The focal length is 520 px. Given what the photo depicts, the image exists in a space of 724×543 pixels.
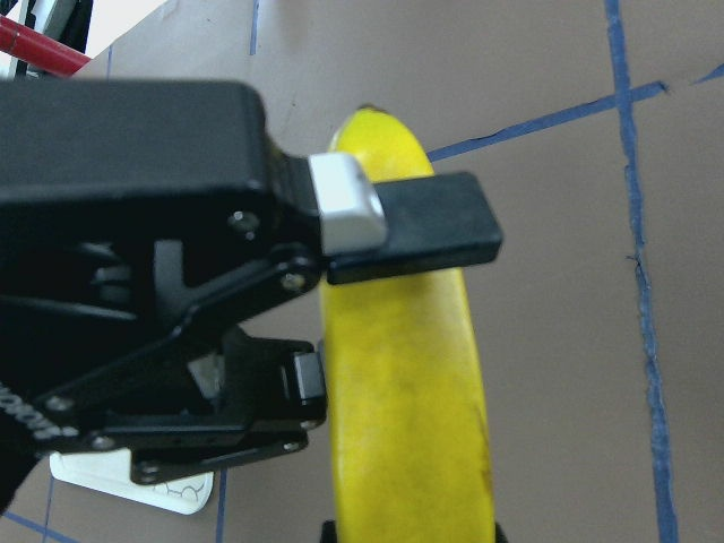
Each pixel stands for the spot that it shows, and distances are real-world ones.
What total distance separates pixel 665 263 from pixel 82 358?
0.316 m

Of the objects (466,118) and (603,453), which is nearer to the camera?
(603,453)

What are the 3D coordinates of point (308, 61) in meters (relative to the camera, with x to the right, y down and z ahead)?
(-0.060, -0.225, 0.566)

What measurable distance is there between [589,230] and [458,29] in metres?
0.215

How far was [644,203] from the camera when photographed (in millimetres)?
328

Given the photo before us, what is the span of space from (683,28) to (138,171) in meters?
0.371

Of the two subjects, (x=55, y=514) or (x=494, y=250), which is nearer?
(x=494, y=250)

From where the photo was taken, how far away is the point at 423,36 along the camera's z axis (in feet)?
1.536

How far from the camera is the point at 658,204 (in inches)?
12.69

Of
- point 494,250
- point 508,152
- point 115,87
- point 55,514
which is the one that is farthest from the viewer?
point 55,514

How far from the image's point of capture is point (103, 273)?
4.24 inches

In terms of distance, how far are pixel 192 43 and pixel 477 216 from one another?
2.431ft

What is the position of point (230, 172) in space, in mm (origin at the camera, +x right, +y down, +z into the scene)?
(-23, -17, 90)

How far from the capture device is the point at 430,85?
453 mm

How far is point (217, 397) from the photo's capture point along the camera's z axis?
15.0 centimetres

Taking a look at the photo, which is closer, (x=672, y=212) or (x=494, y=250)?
(x=494, y=250)

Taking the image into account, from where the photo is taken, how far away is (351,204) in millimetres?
103

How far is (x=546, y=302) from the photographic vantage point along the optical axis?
354mm

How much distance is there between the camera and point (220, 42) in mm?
689

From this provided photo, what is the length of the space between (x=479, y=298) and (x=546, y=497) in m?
0.139

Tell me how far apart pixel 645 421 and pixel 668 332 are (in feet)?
0.177

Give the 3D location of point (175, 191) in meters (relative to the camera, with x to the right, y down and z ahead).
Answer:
(-0.031, -0.013, 0.087)

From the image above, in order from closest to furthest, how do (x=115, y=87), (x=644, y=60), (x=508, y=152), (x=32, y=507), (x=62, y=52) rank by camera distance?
(x=115, y=87) < (x=644, y=60) < (x=508, y=152) < (x=32, y=507) < (x=62, y=52)
